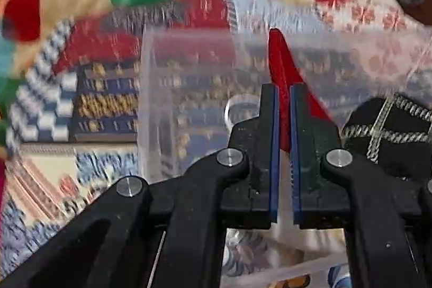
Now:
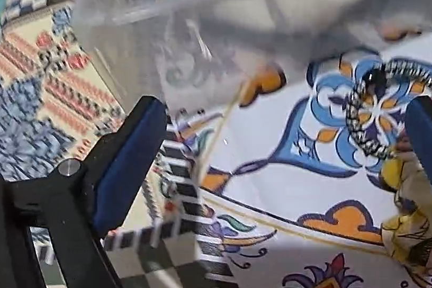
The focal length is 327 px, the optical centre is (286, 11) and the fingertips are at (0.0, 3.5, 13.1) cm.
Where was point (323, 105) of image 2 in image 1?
out of view
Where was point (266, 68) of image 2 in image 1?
[295, 273]
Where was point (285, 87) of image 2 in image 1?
[308, 285]
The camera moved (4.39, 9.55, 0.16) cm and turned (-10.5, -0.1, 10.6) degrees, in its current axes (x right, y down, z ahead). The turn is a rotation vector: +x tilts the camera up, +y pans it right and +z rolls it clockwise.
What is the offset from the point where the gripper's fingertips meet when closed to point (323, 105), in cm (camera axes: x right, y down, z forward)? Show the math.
Match in image 1: out of view, so can't triangulate
Estimated depth ~ 17.0 cm
Right of the camera ~ 2.0 cm
Down from the camera ~ 5.1 cm
From the fingertips = (right, down, depth) - fingertips = (2.0, 5.1, 17.0) - (0.0, 3.5, 13.1) = (2.0, 1.6, 3.9) cm
Between the fingers? no
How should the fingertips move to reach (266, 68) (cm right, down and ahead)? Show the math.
Match in image 1: (295, 273)
Lens distortion: too large to triangulate
Estimated depth ~ 17.5 cm
Right of the camera = (x - centre x) * depth / focal length = (266 - 286) * 17.5 / 327 = -1.1 cm
Down from the camera = (y - centre y) * depth / focal length = (68 - 11) * 17.5 / 327 = 3.1 cm
From the fingertips = (right, down, depth) - fingertips = (-1.1, 3.1, 17.5) - (0.0, 3.5, 13.1) = (-1.1, -0.4, 4.4) cm
Between the fingers? no
